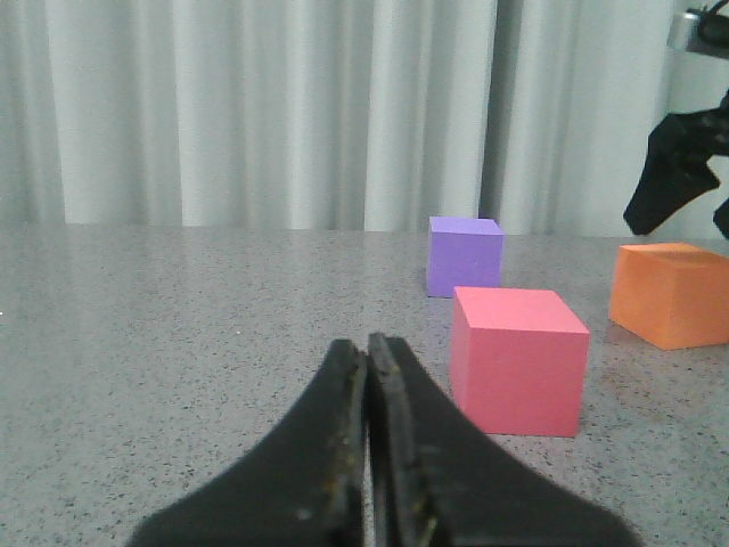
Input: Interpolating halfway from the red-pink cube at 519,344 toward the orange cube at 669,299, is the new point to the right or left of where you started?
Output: right
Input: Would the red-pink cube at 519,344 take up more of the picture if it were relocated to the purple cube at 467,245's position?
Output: no
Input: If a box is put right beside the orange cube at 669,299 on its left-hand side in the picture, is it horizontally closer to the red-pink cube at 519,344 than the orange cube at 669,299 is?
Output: yes
